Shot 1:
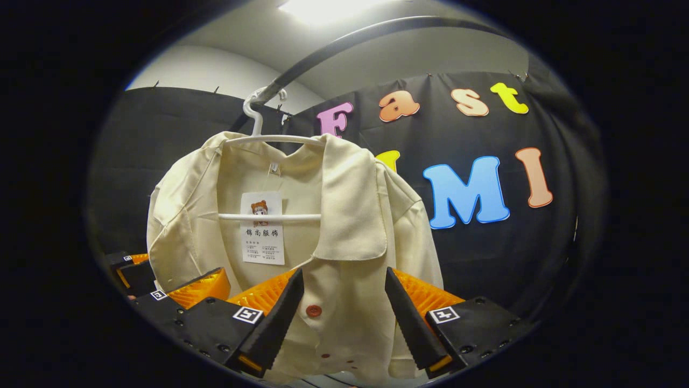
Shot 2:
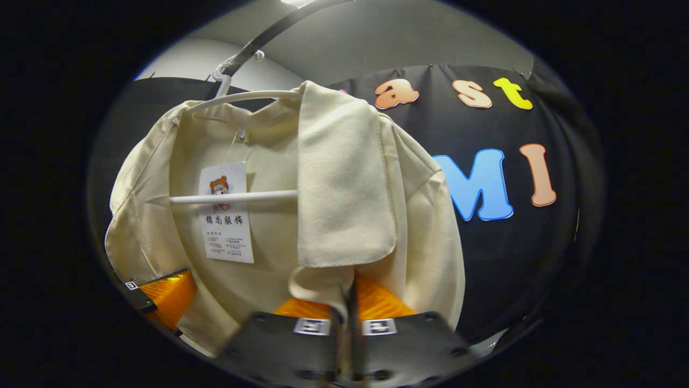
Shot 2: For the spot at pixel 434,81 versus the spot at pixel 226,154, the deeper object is the spot at pixel 434,81.
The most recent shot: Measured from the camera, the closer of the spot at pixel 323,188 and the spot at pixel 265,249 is the spot at pixel 323,188.
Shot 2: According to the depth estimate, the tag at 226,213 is 5.1 inches from the camera.
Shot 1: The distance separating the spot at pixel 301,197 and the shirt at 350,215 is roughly 2.8 inches.
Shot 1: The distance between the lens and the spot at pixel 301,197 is 7.2 inches.
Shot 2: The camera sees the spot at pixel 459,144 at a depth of 20.1 inches.
